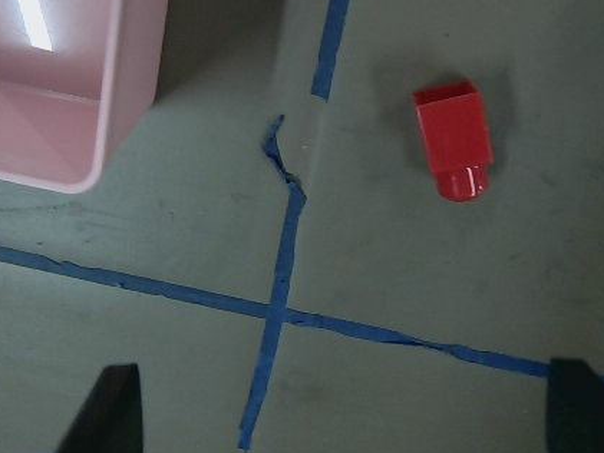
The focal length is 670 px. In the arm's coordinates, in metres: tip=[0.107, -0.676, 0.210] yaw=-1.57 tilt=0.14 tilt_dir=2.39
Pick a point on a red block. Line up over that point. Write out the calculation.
Red block: at (452, 115)
Going straight down, the gripper lands at: (349, 161)
Gap right in the picture: about 0.051 m
Gap up in the picture: about 0.032 m
Picture right, in the arm's axes = (cos(yaw), sin(yaw)) = (cos(-1.57), sin(-1.57)) = (0.001, -1.000)
Picture up, in the arm's axes = (-sin(yaw), cos(yaw)) = (1.000, 0.001)
Move = gap right * picture right + gap up * picture up = 0.051 * (0.001, -1.000) + 0.032 * (1.000, 0.001) = (0.032, -0.051) m
Target = tip + move = (0.107, -0.676) + (0.032, -0.051) = (0.139, -0.727) m
Distance to move = sqrt(0.032^2 + (-0.051)^2) = 0.060 m
Lined up already (within 0.02 m)? 0.060 >= 0.02, so no
